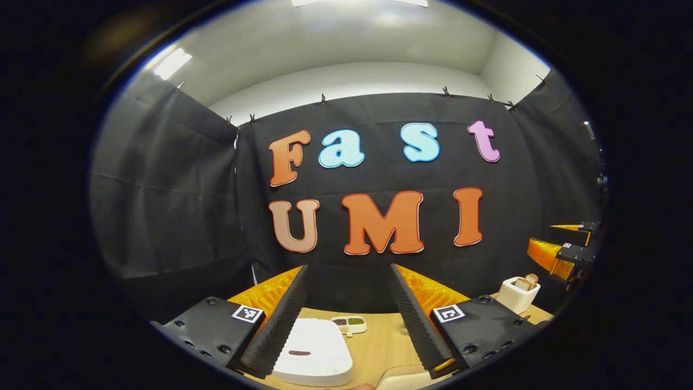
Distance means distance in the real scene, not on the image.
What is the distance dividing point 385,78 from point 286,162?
3.333 feet

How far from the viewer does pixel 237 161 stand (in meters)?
1.026

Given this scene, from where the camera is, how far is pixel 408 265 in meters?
0.675

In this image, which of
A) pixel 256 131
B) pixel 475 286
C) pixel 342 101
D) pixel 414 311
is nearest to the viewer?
pixel 414 311

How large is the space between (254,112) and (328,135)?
41.95 inches

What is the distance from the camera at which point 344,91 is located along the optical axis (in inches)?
43.39

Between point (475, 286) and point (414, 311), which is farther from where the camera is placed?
point (475, 286)

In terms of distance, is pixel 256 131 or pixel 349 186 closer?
pixel 349 186

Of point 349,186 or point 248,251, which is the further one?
point 248,251

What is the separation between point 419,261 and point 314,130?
950 mm

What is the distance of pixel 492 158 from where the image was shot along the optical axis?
0.585 meters

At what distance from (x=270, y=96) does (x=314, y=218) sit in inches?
58.70

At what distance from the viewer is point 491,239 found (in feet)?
1.770

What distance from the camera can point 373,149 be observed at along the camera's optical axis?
0.800 metres

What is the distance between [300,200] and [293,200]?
4.6 cm

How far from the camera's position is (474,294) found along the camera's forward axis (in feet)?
1.655

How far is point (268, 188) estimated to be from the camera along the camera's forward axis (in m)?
0.963

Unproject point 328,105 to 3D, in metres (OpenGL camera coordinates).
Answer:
(-0.116, 0.650, -0.946)

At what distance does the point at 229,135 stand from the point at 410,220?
4.443 feet

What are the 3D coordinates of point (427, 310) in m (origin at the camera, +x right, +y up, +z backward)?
(0.050, -0.079, -0.076)

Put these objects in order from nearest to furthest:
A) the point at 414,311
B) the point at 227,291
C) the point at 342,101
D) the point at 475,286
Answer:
the point at 414,311 < the point at 475,286 < the point at 227,291 < the point at 342,101

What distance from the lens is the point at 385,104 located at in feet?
2.748

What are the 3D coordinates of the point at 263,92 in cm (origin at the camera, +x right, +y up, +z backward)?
(-88.0, 124.6, -135.6)
